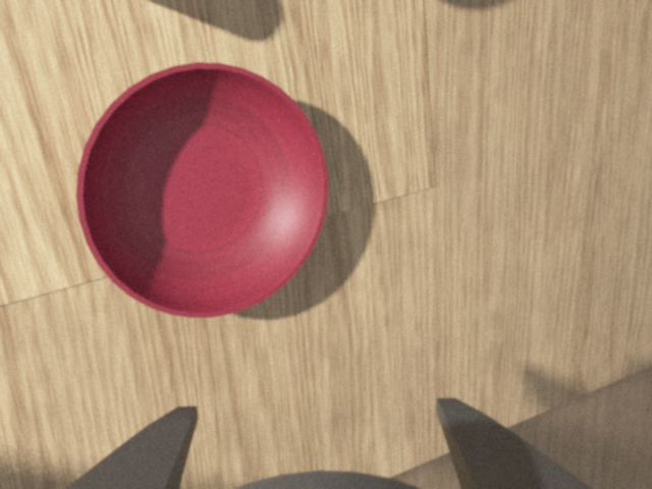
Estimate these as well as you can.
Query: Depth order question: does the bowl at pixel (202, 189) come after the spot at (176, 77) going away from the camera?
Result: Yes.
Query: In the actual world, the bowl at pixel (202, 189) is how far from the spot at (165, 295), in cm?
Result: Approximately 6.6 cm.
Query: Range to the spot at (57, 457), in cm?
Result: Approximately 32.5 cm.
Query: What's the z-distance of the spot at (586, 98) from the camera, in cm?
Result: Approximately 47.1 cm.
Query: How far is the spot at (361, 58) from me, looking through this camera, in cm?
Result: Approximately 36.0 cm.
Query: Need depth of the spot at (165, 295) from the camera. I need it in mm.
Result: Approximately 307 mm.
